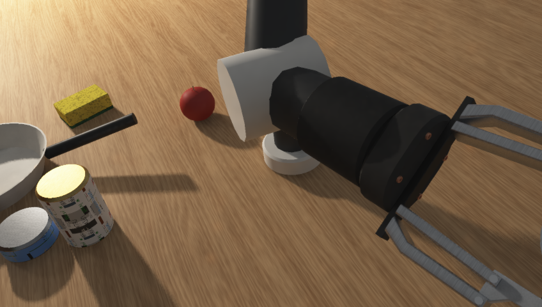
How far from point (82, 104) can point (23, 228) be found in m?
0.323

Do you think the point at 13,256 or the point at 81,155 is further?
the point at 81,155

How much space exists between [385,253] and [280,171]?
0.714 feet

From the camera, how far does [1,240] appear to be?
24.74 inches

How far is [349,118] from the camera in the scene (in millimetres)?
305

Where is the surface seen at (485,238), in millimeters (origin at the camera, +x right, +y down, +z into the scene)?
(294, 116, 587)

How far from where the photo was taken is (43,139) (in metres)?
0.801

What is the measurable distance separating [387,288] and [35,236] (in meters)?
0.503

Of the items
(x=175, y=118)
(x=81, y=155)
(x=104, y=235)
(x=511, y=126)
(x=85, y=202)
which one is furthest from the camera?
(x=175, y=118)

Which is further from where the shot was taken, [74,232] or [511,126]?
[74,232]

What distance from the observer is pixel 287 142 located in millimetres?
695

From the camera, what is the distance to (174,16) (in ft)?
4.151

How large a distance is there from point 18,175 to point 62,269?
262 millimetres

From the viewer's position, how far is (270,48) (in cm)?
38.5

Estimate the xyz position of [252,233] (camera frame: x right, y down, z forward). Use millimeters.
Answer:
(-28, 118, 635)

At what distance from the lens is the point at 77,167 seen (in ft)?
2.023

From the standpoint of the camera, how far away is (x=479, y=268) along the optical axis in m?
0.249
